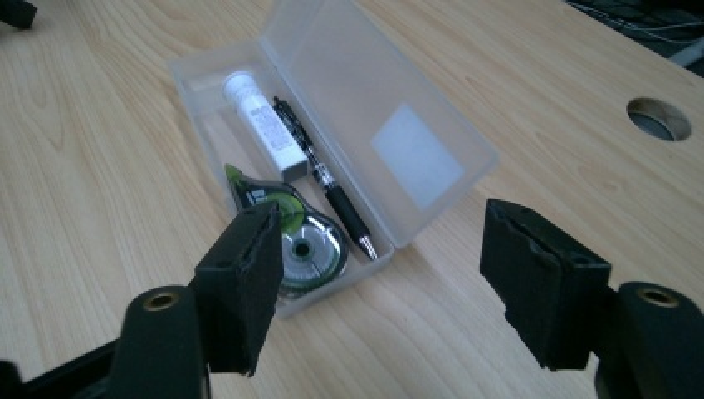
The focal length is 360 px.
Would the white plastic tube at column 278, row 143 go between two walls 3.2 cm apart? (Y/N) Y
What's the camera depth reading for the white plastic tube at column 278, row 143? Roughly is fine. 23 cm
